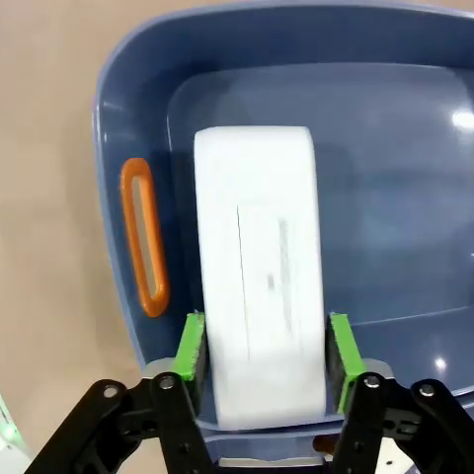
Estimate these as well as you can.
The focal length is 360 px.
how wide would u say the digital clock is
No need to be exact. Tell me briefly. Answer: I'd say 4 cm.
